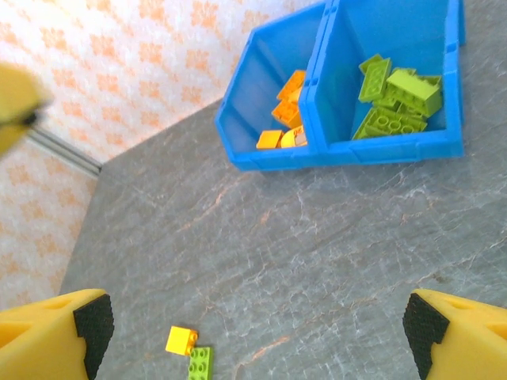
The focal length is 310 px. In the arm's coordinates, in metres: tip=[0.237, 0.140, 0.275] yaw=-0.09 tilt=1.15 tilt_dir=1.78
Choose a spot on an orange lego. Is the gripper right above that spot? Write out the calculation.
Orange lego: pixel (182, 341)
Spot straight below the gripper: (421, 366)
Offset right in the picture: about -0.287 m
Offset up in the picture: about 0.041 m
Picture right, in the arm's axes = (cos(yaw), sin(yaw)) = (cos(-0.09), sin(-0.09)) = (0.996, -0.090)
Picture up, in the arm's axes = (-sin(yaw), cos(yaw)) = (0.090, 0.996)
Move = offset right * picture right + offset up * picture up = -0.287 * (0.996, -0.090) + 0.041 * (0.090, 0.996) = (-0.282, 0.067) m
Target = tip + move = (0.237, 0.140) + (-0.282, 0.067) = (-0.045, 0.207) m
Length of the move = sqrt((-0.282)^2 + 0.067^2) = 0.290 m
Lined up (within 0.02 m)? 0.290 >= 0.02, so no
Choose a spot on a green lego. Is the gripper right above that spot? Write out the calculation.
Green lego: pixel (200, 366)
Spot straight below the gripper: (421, 366)
Offset right in the picture: about -0.255 m
Offset up in the picture: about 0.010 m
Picture right, in the arm's axes = (cos(yaw), sin(yaw)) = (cos(-0.09), sin(-0.09)) = (0.996, -0.090)
Picture up, in the arm's axes = (-sin(yaw), cos(yaw)) = (0.090, 0.996)
Move = offset right * picture right + offset up * picture up = -0.255 * (0.996, -0.090) + 0.010 * (0.090, 0.996) = (-0.253, 0.033) m
Target = tip + move = (0.237, 0.140) + (-0.253, 0.033) = (-0.016, 0.173) m
Length of the move = sqrt((-0.253)^2 + 0.033^2) = 0.255 m
Lined up (within 0.02 m)? 0.255 >= 0.02, so no
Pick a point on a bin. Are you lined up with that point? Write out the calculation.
Bin: pixel (317, 150)
Spot straight below the gripper: (421, 366)
Offset right in the picture: about -0.046 m
Offset up in the picture: about 0.237 m
Picture right, in the arm's axes = (cos(yaw), sin(yaw)) = (cos(-0.09), sin(-0.09)) = (0.996, -0.090)
Picture up, in the arm's axes = (-sin(yaw), cos(yaw)) = (0.090, 0.996)
Move = offset right * picture right + offset up * picture up = -0.046 * (0.996, -0.090) + 0.237 * (0.090, 0.996) = (-0.024, 0.240) m
Target = tip + move = (0.237, 0.140) + (-0.024, 0.240) = (0.213, 0.380) m
Length of the move = sqrt((-0.024)^2 + 0.240^2) = 0.241 m
Lined up (within 0.02 m)? 0.241 >= 0.02, so no
